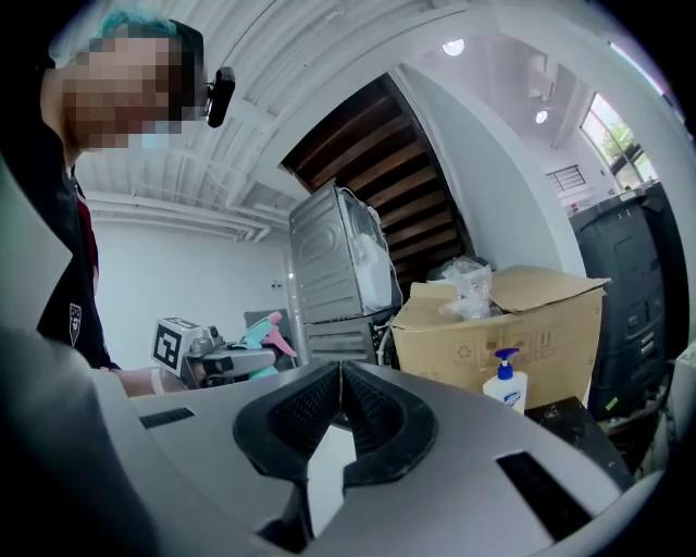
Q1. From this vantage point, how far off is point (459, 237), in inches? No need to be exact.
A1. 69 inches.

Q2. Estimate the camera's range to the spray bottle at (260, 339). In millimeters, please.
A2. It's about 226 millimeters away.

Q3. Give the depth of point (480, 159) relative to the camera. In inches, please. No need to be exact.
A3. I'd say 25 inches.

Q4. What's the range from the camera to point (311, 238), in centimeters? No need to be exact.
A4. I'd say 102 centimeters.

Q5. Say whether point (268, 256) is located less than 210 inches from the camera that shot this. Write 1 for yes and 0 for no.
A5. 1

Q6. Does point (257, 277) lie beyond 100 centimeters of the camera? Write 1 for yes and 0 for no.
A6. 1

